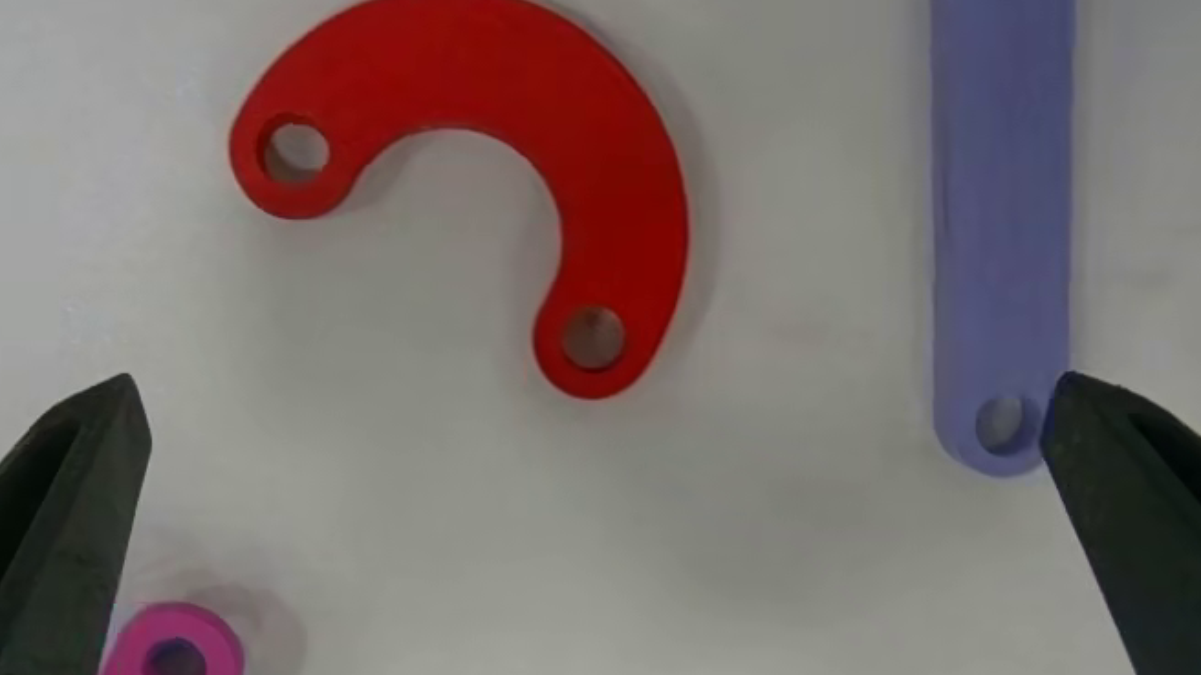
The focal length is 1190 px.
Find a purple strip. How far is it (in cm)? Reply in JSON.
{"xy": [1002, 161], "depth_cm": 16.7}
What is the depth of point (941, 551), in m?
0.188
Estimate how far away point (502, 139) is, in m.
0.166
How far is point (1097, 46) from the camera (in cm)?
17.2
